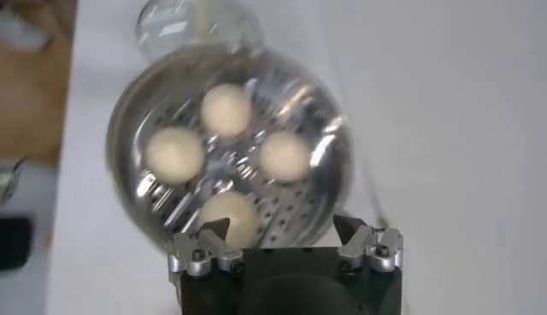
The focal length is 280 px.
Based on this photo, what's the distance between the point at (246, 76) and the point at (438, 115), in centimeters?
49.6 cm
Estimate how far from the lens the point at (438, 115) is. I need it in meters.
0.669 m
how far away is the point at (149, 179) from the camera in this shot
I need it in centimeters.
36.8 cm
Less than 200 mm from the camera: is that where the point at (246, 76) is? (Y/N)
N
